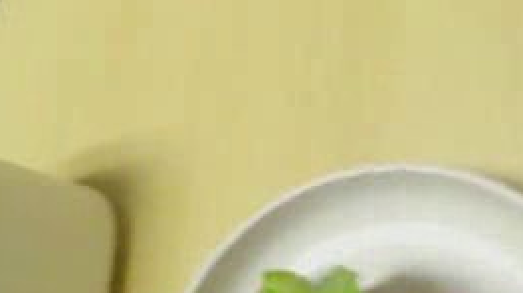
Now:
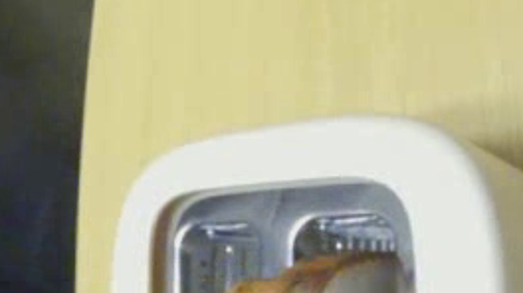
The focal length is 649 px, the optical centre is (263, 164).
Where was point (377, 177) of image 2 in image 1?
out of view
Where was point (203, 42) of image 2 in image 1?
[8, 100]
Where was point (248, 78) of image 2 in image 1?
[18, 126]
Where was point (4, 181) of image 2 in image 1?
out of view
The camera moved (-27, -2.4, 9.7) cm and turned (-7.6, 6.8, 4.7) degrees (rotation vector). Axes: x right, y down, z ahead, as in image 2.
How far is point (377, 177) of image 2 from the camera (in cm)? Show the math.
In image 1: out of view, so can't triangulate
Depth by eye ≈ 15.7 cm
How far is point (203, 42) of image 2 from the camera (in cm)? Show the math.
In image 1: (8, 100)
Lens distortion: too large to triangulate
Depth by eye ≈ 43.0 cm
